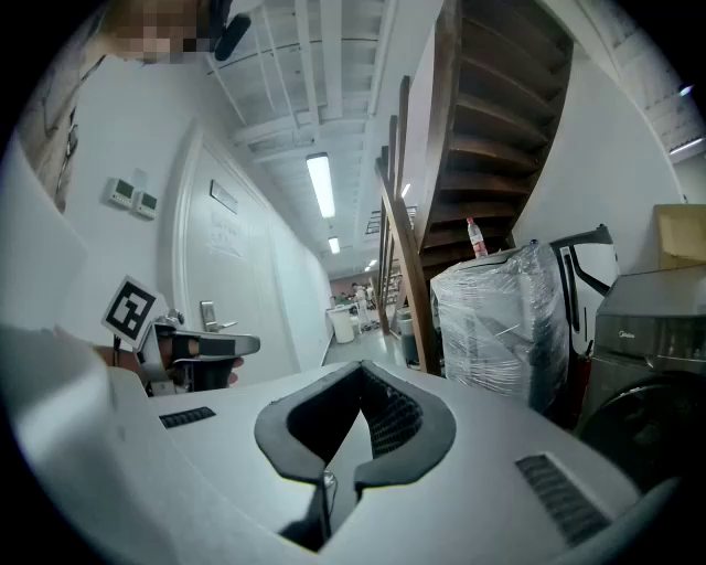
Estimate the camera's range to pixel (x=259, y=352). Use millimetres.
It's roughly 947 mm from the lens.
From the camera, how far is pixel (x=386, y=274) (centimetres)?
About 250.1 cm.
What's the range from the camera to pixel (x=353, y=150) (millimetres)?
Close to 1634 mm.
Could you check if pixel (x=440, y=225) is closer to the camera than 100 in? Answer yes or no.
yes
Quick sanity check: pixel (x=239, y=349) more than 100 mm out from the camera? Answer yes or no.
yes
